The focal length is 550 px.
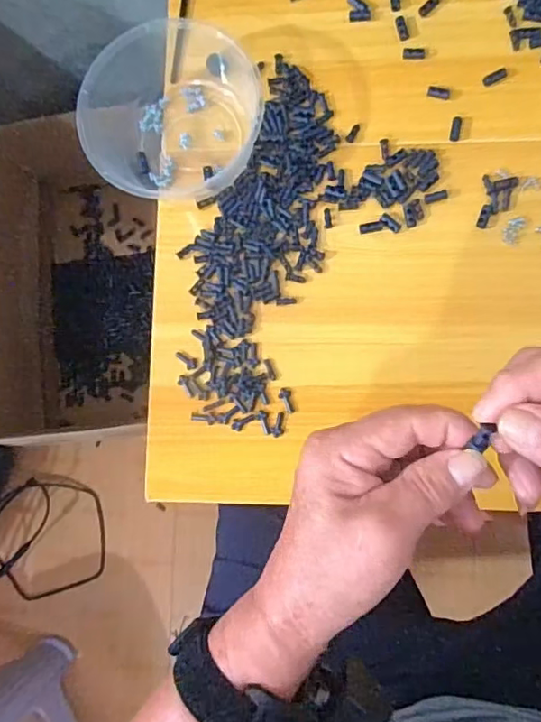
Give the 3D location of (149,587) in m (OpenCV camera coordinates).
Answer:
(-0.206, 0.390, 0.972)

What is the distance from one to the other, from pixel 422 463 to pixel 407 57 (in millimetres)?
371

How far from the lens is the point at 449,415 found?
246mm

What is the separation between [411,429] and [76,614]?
94.1 cm

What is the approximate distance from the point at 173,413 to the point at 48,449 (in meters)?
0.651

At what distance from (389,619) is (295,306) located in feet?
0.874

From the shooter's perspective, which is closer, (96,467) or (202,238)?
(202,238)

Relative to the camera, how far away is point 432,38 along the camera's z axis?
45.5cm

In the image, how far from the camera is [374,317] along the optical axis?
447mm

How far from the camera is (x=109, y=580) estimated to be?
98.9 centimetres

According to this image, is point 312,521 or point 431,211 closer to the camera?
point 312,521

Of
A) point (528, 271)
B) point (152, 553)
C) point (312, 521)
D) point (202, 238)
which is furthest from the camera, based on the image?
point (152, 553)

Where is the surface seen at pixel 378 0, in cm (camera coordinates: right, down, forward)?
(9.2, -30.6, 46.7)

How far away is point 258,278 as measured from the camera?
0.461 metres

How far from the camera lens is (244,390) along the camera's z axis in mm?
455

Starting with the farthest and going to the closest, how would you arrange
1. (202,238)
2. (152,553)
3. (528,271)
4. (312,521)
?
(152,553) → (202,238) → (528,271) → (312,521)

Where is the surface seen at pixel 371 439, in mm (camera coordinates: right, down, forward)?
(45, 35, 245)

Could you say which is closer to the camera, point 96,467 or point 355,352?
point 355,352

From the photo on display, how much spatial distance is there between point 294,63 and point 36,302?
0.694m

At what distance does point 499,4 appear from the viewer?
447mm

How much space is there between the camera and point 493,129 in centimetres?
43.8

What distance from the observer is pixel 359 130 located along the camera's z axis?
1.512 ft
